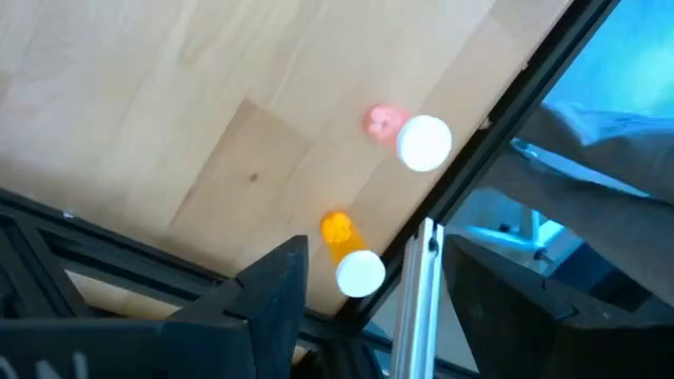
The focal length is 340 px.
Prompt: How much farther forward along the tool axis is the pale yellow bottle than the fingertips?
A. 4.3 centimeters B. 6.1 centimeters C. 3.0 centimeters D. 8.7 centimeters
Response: B

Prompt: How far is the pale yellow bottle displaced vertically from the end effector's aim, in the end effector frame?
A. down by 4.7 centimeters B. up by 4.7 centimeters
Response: A

